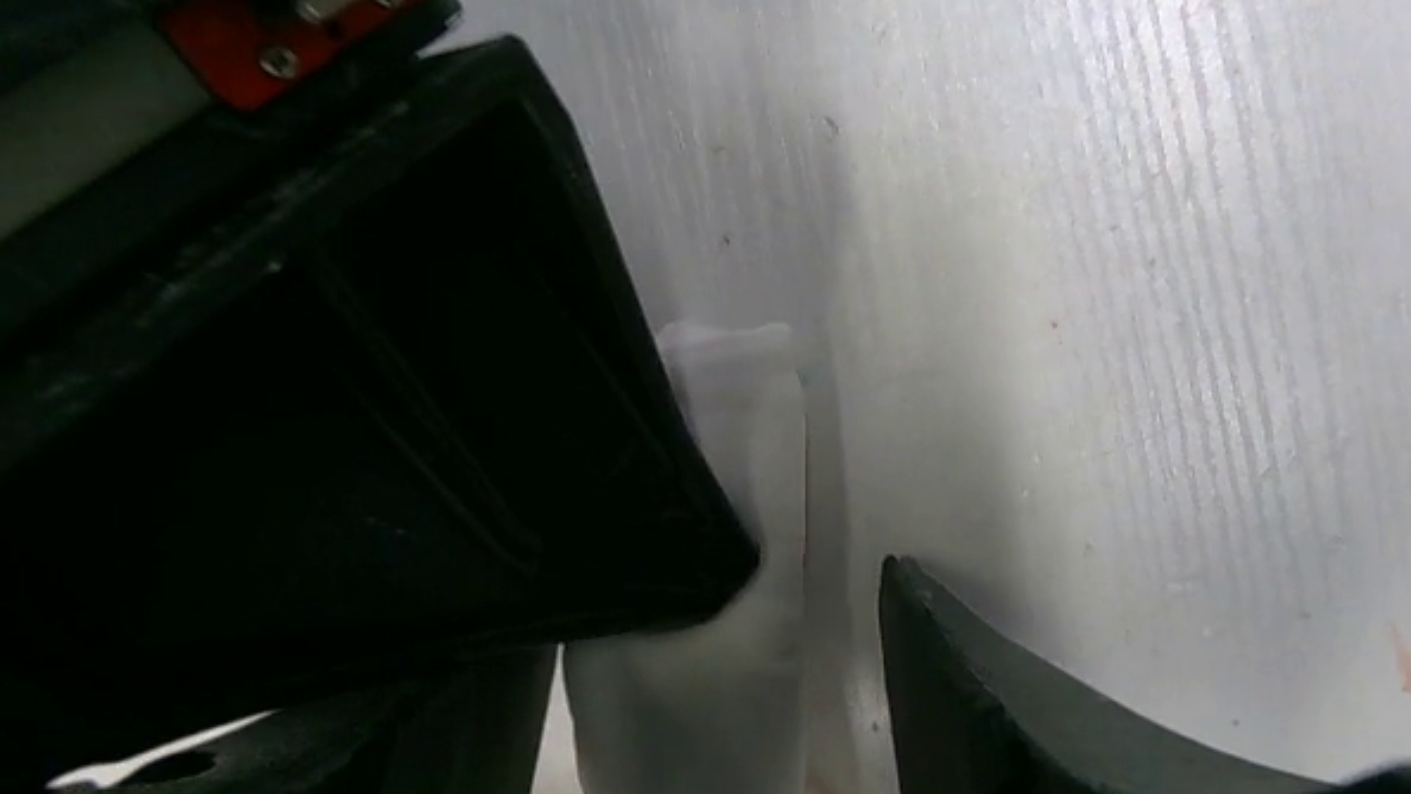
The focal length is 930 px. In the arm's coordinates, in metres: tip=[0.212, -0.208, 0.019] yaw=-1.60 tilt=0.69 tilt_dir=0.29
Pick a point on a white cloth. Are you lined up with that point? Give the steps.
White cloth: at (690, 719)
Where the gripper would land if it went straight down: (724, 571)
Gap right in the picture: about -0.001 m
Gap up in the picture: about -0.017 m
Picture right, in the arm's axes = (cos(yaw), sin(yaw)) = (cos(-1.60), sin(-1.60)) = (-0.029, -1.000)
Picture up, in the arm's axes = (-sin(yaw), cos(yaw)) = (1.000, -0.029)
Move = gap right * picture right + gap up * picture up = -0.001 * (-0.029, -1.000) + (-0.017) * (1.000, -0.029) = (-0.017, 0.001) m
Goal = tip + move = (0.212, -0.208) + (-0.017, 0.001) = (0.195, -0.207) m
Distance to move = sqrt((-0.017)^2 + 0.001^2) = 0.017 m
Lined up (within 0.02 m)? 0.017 < 0.02, so yes
